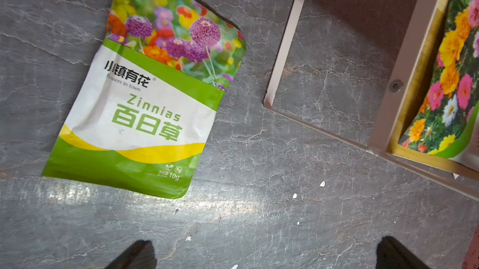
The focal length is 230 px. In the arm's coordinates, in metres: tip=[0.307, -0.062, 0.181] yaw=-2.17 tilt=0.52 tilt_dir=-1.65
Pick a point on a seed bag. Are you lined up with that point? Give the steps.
Seed bag: at (134, 133)
Where the gripper would land: (193, 137)
Gap right in the image ≈ -0.052 m
Gap up in the image ≈ 0.011 m
Image right, in the arm's axes = (cos(yaw), sin(yaw)) = (cos(-2.17), sin(-2.17)) = (-0.564, -0.826)
Image up, in the arm's axes = (-sin(yaw), cos(yaw)) = (0.826, -0.564)
Move = gap right × image right + gap up × image up = -0.052 × (-0.564, -0.826) + 0.011 × (0.826, -0.564) = (0.038, 0.037) m
New position = tip + move = (0.307, -0.062) + (0.038, 0.037) = (0.345, -0.025) m
Length of the move = √(0.038² + 0.037²) = 0.053 m
Lined up (within 0.02 m)? 0.053 ≥ 0.02, so no
